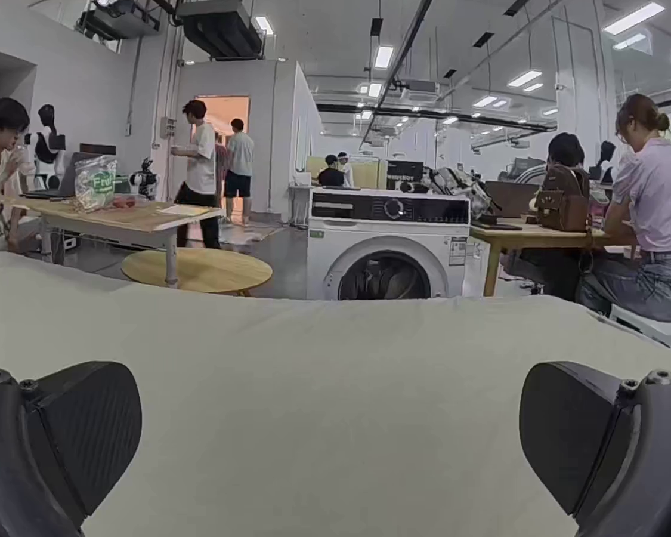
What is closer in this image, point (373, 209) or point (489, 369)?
point (489, 369)

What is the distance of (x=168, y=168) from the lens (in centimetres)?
560.1

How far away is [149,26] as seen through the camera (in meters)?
4.134

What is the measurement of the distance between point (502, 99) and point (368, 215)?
25.644 feet

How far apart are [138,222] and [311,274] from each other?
2.037 feet

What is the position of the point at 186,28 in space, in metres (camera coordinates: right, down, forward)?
(-2.368, -3.630, 4.026)

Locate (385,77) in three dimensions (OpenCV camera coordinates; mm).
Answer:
(1240, -4524, 7163)

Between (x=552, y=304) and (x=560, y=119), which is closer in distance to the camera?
(x=552, y=304)

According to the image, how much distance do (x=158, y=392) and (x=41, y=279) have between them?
0.666 meters

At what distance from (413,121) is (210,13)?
5.131 metres

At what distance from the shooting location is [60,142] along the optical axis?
2.615 metres

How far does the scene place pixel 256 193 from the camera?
5988mm

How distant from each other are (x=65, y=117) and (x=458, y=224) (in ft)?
18.009

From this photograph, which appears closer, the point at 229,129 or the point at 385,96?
the point at 229,129

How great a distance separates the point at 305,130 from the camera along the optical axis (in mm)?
6622

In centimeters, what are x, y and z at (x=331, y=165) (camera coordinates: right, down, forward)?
(-7.3, -183.4, 587.4)

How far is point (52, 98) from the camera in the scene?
130.12 inches

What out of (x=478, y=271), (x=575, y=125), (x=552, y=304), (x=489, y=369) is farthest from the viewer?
(x=575, y=125)

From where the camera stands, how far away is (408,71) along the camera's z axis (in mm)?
7341

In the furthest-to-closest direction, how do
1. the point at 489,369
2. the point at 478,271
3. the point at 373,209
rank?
the point at 478,271, the point at 373,209, the point at 489,369

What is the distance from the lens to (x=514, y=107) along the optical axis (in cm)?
686.6

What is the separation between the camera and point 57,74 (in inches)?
128.55

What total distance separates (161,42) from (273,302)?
624.2 centimetres
